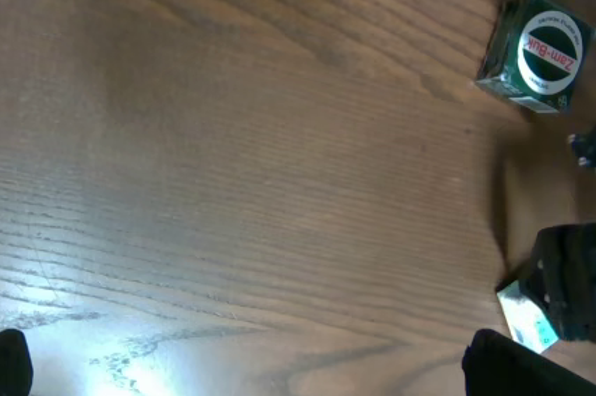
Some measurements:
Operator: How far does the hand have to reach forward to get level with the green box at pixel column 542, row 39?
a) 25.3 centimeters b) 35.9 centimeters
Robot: a) 25.3 centimeters
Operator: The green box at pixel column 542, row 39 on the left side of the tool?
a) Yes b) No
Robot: b) No
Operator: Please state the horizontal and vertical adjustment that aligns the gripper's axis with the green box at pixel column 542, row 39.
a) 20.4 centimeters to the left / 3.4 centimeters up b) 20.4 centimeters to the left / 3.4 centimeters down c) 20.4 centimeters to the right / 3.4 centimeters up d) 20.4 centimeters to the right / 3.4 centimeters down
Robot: c) 20.4 centimeters to the right / 3.4 centimeters up
